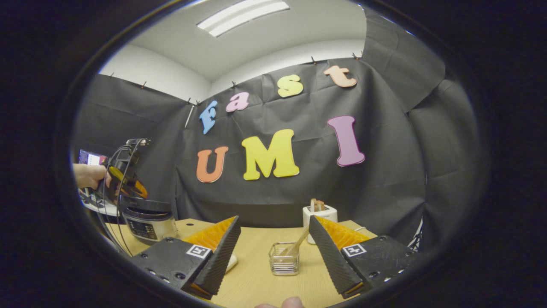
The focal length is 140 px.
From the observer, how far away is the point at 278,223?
737 mm

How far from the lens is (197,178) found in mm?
1037

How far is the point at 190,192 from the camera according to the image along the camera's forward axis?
102.6 centimetres

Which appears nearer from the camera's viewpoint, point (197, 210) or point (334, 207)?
point (334, 207)

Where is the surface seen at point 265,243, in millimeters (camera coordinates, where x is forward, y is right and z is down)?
(541, -30, 391)

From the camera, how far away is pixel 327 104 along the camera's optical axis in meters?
0.727

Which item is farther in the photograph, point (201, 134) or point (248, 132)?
point (201, 134)

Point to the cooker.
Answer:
(147, 218)

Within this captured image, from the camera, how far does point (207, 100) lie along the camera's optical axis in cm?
123.8

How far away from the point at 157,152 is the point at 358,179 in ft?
4.890

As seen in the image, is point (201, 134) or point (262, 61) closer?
point (201, 134)

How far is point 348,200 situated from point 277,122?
668 mm

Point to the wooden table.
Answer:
[256,278]

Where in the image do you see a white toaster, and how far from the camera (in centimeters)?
(326, 214), 45.6 centimeters

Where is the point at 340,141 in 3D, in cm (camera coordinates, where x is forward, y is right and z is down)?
(66.2, 35.7, -14.7)

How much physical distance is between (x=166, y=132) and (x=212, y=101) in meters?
0.583

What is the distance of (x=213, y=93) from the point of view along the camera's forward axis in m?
1.845

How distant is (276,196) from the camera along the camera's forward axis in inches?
30.03

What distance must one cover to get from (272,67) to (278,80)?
3.110 feet

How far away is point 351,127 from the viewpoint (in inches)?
25.41

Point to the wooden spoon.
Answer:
(299, 243)

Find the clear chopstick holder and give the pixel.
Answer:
(284, 261)
